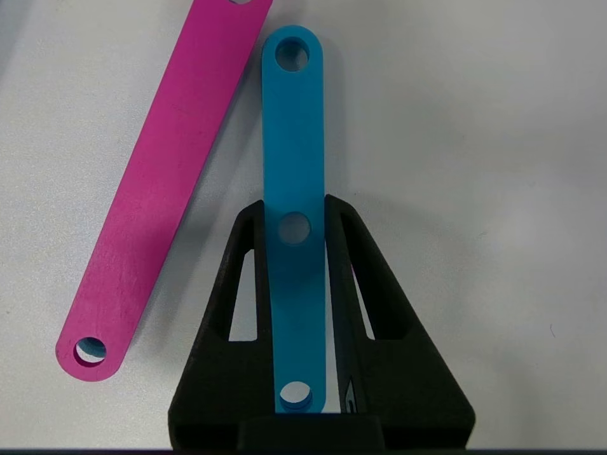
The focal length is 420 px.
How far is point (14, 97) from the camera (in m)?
0.12
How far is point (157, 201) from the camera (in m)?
0.12
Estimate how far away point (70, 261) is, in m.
0.13
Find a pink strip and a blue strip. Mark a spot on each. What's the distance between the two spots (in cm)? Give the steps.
Pink strip: at (224, 23), depth ≈ 11.3 cm
Blue strip: at (292, 88), depth ≈ 12.1 cm
Difference across the image ≈ 2.4 cm
Depth difference = 12.1 - 11.3 = 0.8 cm
Distance = sqrt(difference across the image^2 + depth difference^2) = sqrt(2.4^2 + 0.8^2) = 2.5 cm
